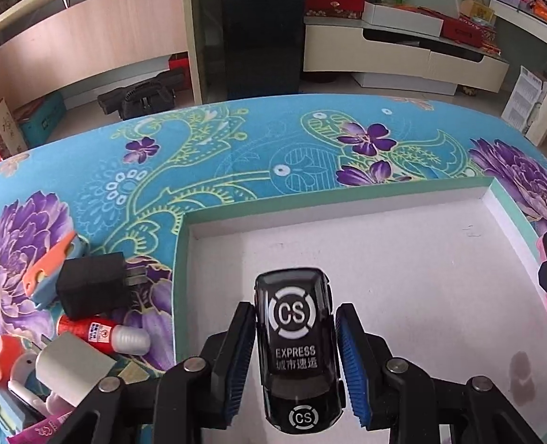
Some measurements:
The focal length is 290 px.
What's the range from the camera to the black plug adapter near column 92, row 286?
16.1 cm
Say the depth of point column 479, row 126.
33.5 cm
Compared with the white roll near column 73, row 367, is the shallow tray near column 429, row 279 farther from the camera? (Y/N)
Y
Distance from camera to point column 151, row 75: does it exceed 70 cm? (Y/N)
Y
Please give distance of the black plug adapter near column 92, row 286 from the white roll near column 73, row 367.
5.5 cm
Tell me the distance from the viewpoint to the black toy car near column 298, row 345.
9.2 cm
